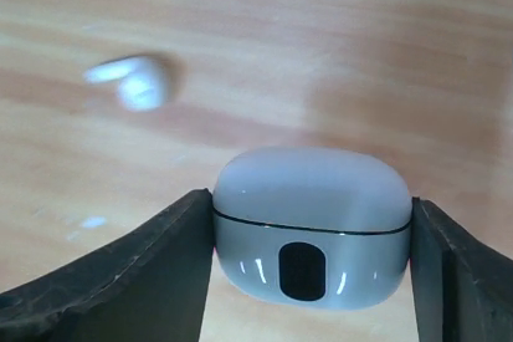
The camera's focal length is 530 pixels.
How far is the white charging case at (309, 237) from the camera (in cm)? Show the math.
Actual size ≈ 4.0 cm
Opposite edges: (306, 304), (315, 148)
Apparent size = √((315 - 306)² + (304 - 148)²) = 156 px
Depth = focal length × actual size / apparent size = 530 × 4.0 / 156 = 13.6 cm
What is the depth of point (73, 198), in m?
0.22
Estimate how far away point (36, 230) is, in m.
0.23
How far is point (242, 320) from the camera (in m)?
0.22
